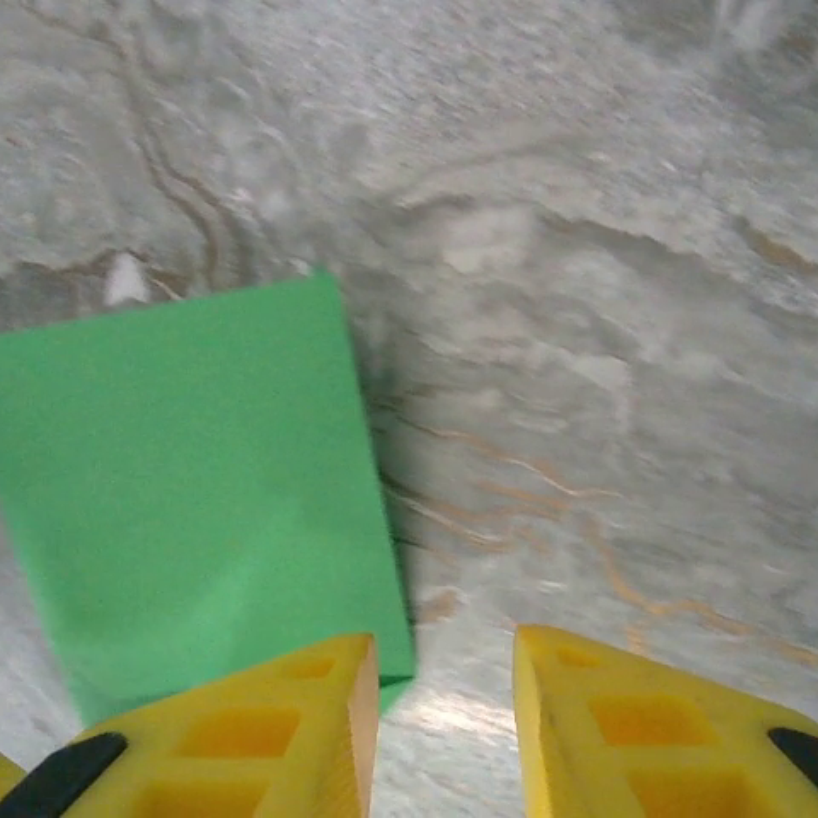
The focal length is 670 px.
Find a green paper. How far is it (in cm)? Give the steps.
Pixel: (176, 450)
Edge pixels: (18, 554), (377, 482)
Size in the image = sqrt((377 - 18)^2 + (554 - 482)^2) = 366 px
Real size ≈ 9.3 cm
Distance from the camera = focal length * real size / size in the image = 670 * 9.3 / 366 = 17.0 cm
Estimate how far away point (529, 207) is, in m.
0.153
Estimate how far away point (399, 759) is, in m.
0.169
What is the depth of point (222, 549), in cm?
16.4
